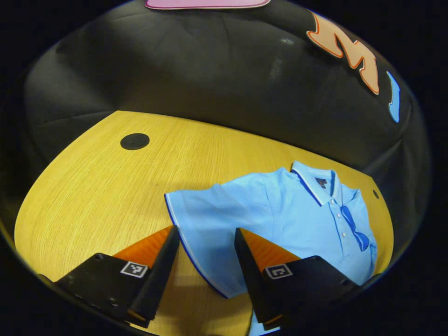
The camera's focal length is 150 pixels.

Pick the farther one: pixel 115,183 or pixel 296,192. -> pixel 296,192
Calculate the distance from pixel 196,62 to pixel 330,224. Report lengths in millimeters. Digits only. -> 427
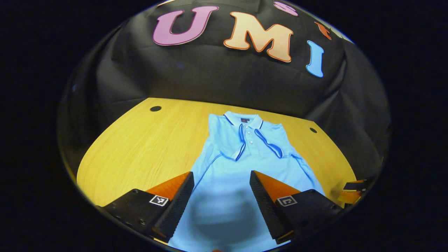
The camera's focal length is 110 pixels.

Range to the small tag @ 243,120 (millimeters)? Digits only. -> 450
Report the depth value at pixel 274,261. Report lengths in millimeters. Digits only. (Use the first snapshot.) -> 80
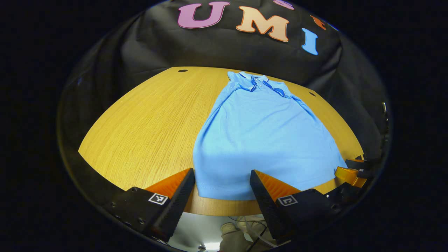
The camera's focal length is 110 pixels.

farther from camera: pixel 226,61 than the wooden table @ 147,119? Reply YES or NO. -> YES.
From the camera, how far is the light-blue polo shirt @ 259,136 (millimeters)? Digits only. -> 210
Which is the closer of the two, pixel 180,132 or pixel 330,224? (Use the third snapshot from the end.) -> pixel 330,224
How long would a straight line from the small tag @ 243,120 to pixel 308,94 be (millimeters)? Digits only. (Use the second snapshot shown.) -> 472
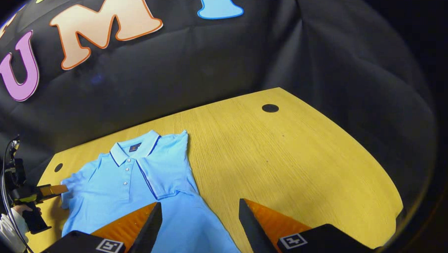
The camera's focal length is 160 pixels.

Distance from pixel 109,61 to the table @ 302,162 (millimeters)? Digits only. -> 600
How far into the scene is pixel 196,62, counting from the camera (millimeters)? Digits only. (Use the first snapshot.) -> 228
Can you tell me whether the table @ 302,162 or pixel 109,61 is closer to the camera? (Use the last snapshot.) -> table @ 302,162
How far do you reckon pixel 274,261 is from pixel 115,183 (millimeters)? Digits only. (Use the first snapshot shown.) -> 201
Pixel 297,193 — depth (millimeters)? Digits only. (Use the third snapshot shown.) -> 68
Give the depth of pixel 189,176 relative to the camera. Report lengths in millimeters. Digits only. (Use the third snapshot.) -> 124
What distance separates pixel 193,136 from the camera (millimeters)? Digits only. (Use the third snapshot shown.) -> 196
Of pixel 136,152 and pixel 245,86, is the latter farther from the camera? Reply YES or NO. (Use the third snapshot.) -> YES.
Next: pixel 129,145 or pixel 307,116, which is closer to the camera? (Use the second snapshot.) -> pixel 129,145
